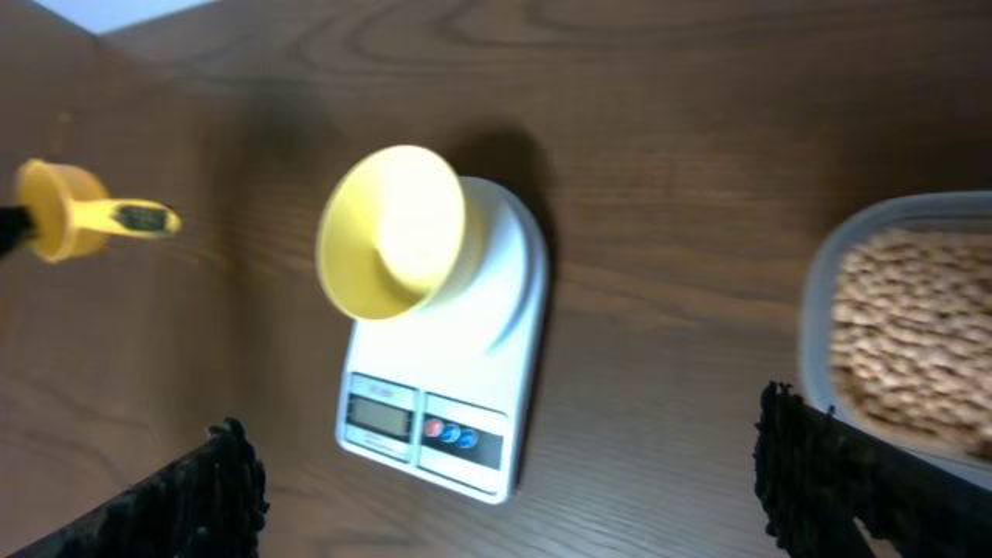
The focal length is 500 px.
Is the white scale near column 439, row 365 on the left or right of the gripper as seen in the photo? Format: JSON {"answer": "left"}
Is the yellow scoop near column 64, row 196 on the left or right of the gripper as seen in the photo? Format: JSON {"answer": "left"}
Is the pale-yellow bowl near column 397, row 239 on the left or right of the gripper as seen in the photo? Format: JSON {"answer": "left"}
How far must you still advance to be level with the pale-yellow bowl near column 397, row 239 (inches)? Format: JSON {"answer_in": 11.1}
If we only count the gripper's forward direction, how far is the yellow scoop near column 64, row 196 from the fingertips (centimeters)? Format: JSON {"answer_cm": 23.6}
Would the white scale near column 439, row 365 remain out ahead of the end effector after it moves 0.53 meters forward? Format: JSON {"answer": false}
